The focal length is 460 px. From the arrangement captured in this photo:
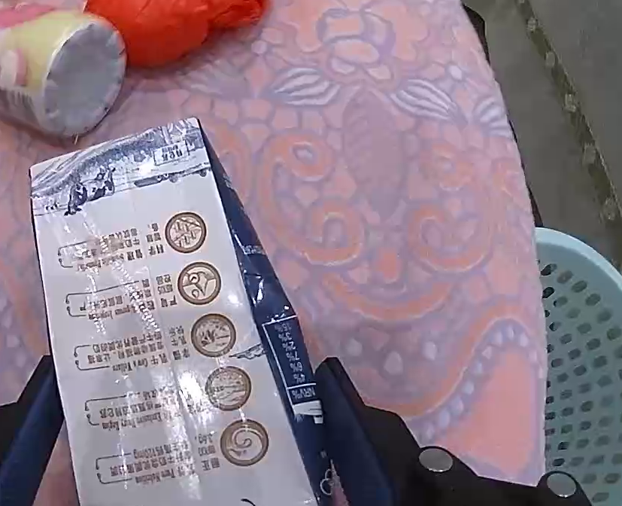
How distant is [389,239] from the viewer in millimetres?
167

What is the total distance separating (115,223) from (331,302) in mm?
74

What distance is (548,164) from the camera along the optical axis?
612 mm

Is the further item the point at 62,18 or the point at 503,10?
the point at 503,10

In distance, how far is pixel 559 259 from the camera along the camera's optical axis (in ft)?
1.25

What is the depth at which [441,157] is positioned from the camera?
0.19 m

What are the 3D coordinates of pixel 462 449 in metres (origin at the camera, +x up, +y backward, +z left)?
(-0.063, -0.138, -0.053)

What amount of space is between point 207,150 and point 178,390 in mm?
67

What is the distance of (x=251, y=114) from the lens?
184 mm

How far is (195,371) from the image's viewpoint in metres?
0.10

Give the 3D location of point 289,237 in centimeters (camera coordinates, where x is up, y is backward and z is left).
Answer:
(0.5, -16.2, 0.7)

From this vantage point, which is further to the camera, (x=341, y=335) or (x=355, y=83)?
(x=355, y=83)

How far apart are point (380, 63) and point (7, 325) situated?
19.6 centimetres

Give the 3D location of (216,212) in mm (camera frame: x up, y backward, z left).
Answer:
(11, -122, 25)

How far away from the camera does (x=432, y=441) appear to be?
0.14 metres

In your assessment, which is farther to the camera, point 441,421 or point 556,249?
point 556,249

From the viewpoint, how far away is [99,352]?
0.10m

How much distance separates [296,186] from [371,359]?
68 mm

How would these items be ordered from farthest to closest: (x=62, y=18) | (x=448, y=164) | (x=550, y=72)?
(x=550, y=72) > (x=448, y=164) > (x=62, y=18)

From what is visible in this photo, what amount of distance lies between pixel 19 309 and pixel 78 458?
2.86 inches

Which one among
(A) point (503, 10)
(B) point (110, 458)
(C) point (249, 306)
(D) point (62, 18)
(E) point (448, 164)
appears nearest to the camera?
(B) point (110, 458)

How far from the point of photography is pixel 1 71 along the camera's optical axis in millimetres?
133

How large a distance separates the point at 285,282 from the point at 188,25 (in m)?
0.11
